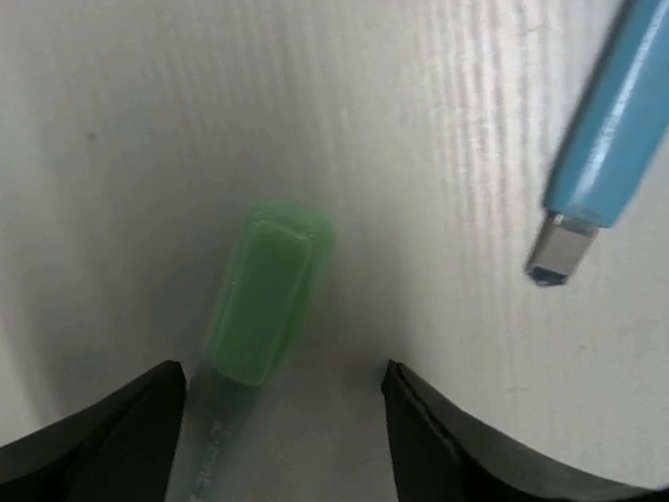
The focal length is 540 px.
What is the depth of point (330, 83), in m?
0.128
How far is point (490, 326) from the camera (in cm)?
14.3
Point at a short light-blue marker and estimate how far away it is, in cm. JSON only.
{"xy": [631, 101], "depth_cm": 11.7}
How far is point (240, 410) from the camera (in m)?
0.149
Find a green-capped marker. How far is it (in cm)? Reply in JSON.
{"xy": [253, 320], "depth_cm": 14.0}
